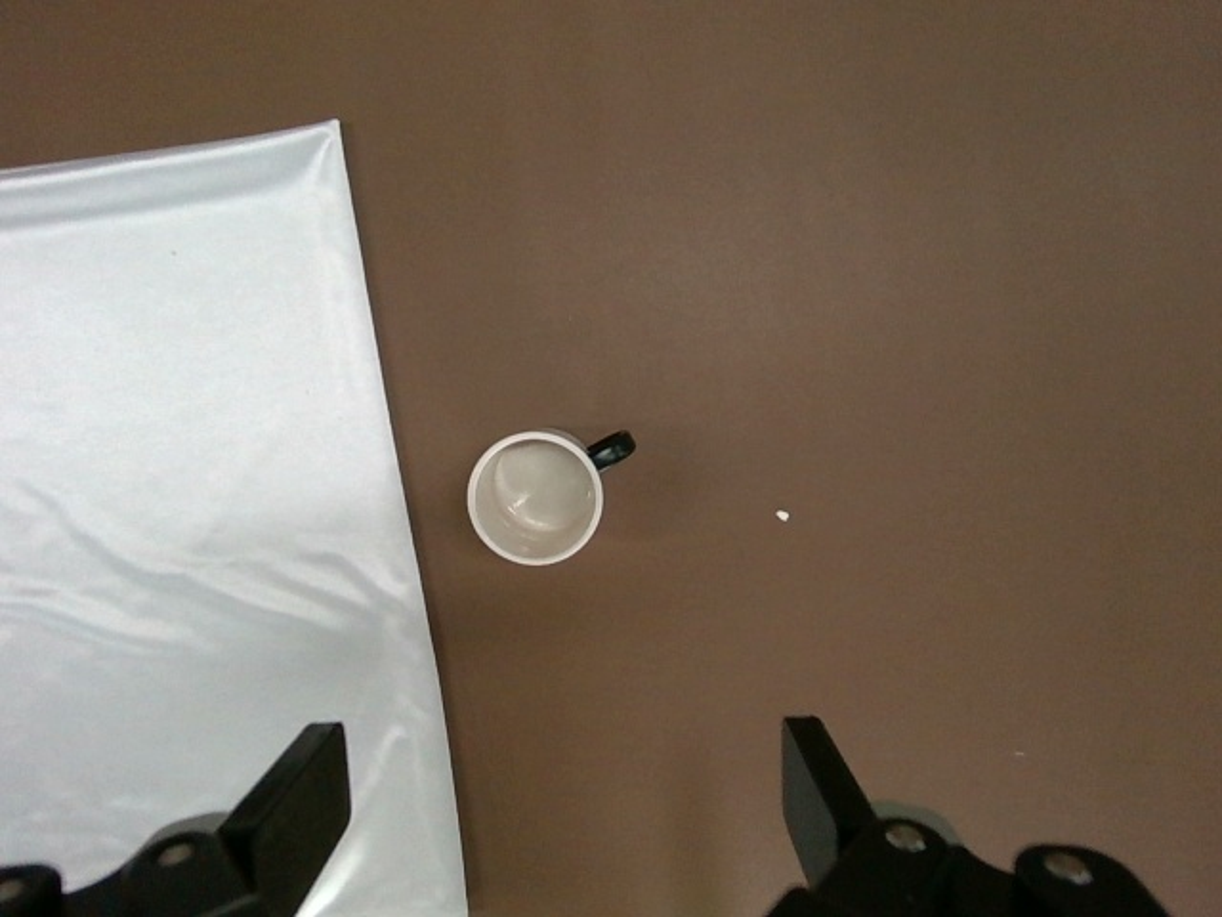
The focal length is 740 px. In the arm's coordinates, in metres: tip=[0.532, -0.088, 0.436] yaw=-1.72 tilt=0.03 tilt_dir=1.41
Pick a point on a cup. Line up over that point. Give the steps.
Cup: at (537, 486)
Where the gripper would land: (611, 472)
Offset right in the picture ≈ -0.060 m
Offset up in the picture ≈ -0.010 m
Picture right, in the arm's axes = (cos(yaw), sin(yaw)) = (cos(-1.72), sin(-1.72)) = (-0.149, -0.989)
Picture up, in the arm's axes = (-sin(yaw), cos(yaw)) = (0.989, -0.149)
Move = offset right * picture right + offset up * picture up = -0.060 * (-0.149, -0.989) + (-0.010) * (0.989, -0.149) = (-0.001, 0.061) m
Goal = tip + move = (0.532, -0.088) + (-0.001, 0.061) = (0.531, -0.027) m
Distance to move = sqrt((-0.001)^2 + 0.061^2) = 0.061 m
Lined up before the move (within 0.02 m)? 0.061 >= 0.02, so no
